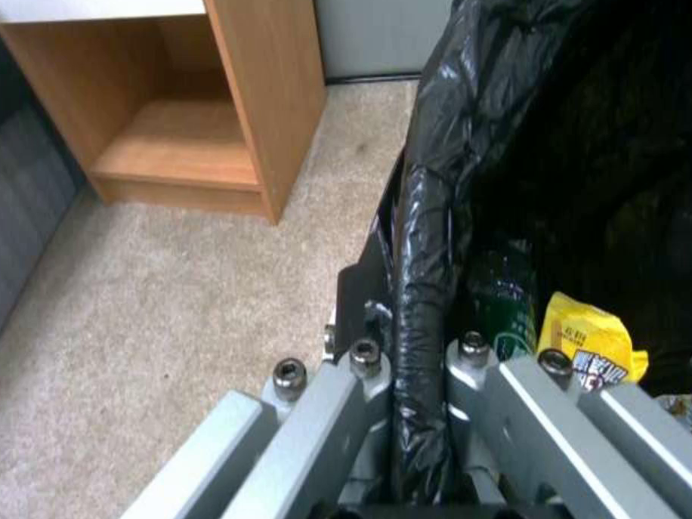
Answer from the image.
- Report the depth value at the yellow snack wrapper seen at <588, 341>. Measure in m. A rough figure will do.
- 0.24 meters
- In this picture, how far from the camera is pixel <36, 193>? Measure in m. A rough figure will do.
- 0.63 meters
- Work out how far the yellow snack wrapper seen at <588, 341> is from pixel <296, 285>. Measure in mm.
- 387 millimeters
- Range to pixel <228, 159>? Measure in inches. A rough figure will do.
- 25 inches
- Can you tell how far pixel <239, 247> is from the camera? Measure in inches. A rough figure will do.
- 24 inches
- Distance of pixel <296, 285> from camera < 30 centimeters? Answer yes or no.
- no
